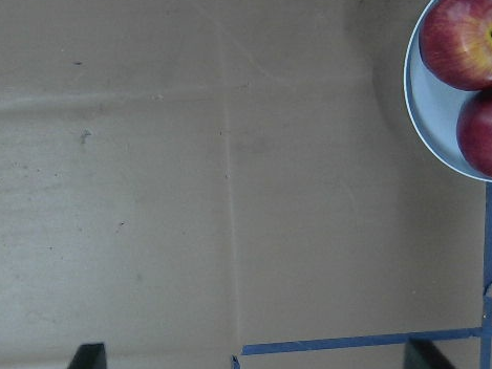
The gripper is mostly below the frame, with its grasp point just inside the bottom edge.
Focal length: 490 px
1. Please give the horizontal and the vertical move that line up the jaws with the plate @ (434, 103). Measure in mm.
Right by 168 millimetres and up by 95 millimetres.
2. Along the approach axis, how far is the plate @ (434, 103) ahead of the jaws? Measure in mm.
259 millimetres.
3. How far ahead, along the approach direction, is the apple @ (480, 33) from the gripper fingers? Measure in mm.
196 millimetres.
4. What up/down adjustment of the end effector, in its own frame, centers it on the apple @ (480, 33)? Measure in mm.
Up by 140 millimetres.
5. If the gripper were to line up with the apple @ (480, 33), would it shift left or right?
Right.
